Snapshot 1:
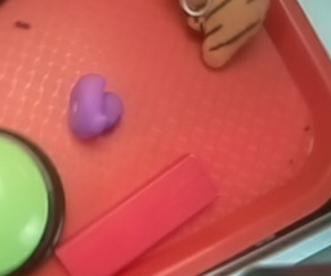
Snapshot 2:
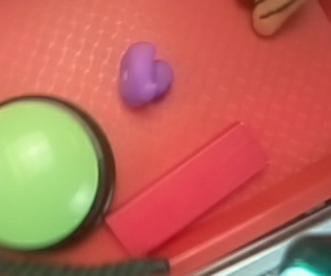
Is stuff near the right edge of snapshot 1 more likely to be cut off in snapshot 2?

yes

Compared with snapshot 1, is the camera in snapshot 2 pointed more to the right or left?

left

